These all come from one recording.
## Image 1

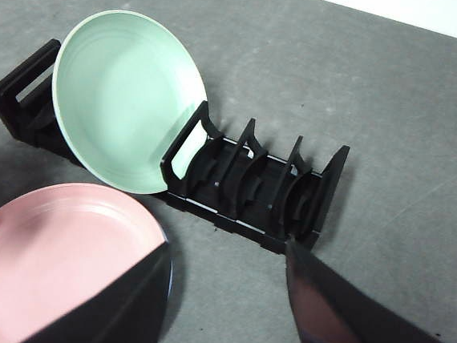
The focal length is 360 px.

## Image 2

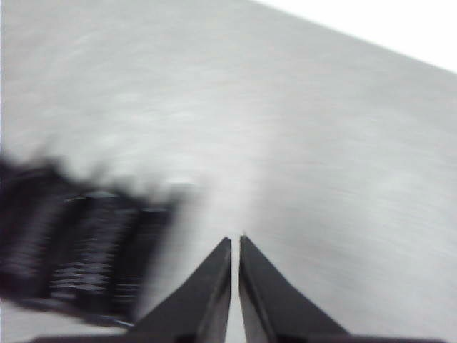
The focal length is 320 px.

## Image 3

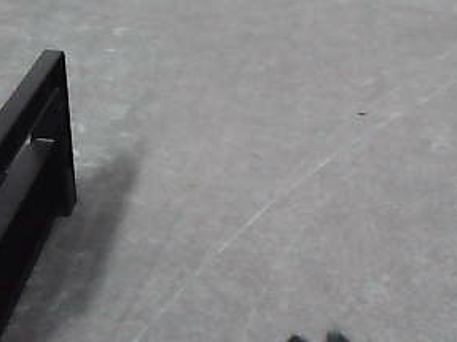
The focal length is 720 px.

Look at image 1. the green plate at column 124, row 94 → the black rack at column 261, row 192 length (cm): 19.7
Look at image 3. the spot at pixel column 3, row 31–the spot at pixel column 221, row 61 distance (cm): 15.0
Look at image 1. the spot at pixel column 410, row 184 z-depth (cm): 46.4
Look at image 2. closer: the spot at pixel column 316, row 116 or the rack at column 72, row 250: rack at column 72, row 250
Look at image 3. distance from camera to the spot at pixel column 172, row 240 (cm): 33.3
